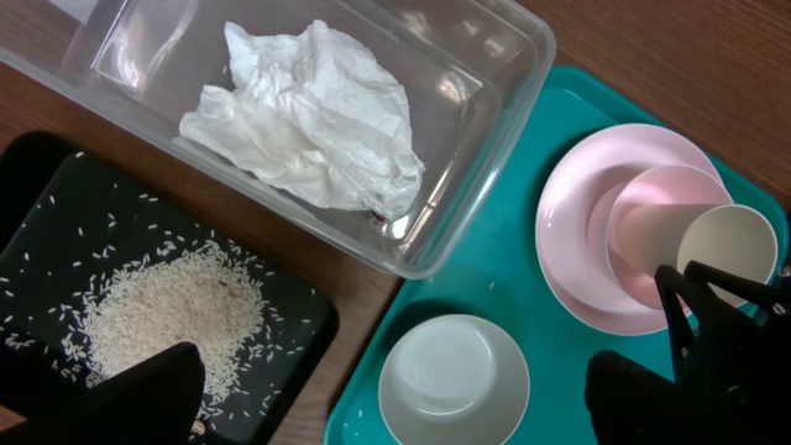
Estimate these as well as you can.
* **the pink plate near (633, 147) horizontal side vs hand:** Right.
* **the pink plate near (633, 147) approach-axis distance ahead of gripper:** 284 mm.
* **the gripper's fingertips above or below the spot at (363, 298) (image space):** Below.
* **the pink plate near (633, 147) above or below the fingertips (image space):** Above.
